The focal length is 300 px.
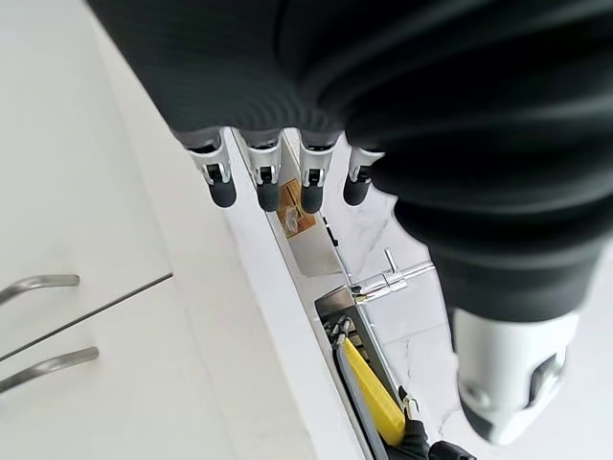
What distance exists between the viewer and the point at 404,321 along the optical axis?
689 mm

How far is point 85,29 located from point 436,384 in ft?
2.60

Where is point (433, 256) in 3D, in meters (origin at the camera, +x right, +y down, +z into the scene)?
(0.030, 0.002, 0.073)

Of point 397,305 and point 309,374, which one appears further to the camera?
point 397,305

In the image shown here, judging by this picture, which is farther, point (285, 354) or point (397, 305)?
point (397, 305)

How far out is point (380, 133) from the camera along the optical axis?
0.06 m

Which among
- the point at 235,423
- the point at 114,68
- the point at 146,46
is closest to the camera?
the point at 146,46

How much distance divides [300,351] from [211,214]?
9.9cm

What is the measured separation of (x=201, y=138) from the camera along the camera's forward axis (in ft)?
0.35

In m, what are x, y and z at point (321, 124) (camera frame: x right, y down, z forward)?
(0.002, -0.031, 0.075)

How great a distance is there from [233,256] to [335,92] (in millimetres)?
117

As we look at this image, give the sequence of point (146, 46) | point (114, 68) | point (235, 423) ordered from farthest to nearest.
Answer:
point (114, 68), point (235, 423), point (146, 46)

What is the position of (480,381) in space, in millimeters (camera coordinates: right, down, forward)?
(45, 37, 81)

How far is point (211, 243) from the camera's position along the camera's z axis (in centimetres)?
16.6

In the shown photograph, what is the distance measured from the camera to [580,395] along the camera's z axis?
1.984 ft

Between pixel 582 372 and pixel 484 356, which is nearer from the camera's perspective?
pixel 484 356

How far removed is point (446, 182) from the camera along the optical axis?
58 millimetres

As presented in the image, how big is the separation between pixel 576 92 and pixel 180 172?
0.17 m

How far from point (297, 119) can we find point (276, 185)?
0.354ft

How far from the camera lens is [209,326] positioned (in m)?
0.17

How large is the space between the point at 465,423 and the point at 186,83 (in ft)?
2.66

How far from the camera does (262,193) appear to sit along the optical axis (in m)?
0.18

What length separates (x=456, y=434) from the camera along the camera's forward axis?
2.166 ft
